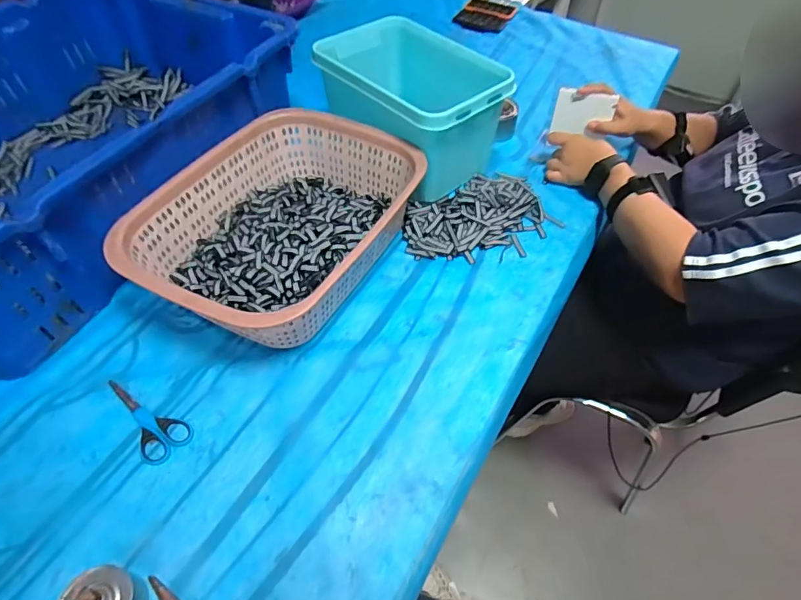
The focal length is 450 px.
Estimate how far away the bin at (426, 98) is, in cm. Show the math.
Edges: (348, 30), (484, 169)
Physical span ≈ 30.9 cm
Span in pixels = √((484 - 348)² + (169 - 30)²) = 194 px
Distance from the camera = focal length · physical span / span in pixels = 450 · 30.9 / 194 = 71.7 cm
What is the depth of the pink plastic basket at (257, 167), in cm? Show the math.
Edges: (162, 185), (361, 282)
Physical span ≈ 29.4 cm
Span in pixels = √((361 - 162)² + (282 - 185)²) = 221 px
Distance from the camera = focal length · physical span / span in pixels = 450 · 29.4 / 221 = 59.9 cm
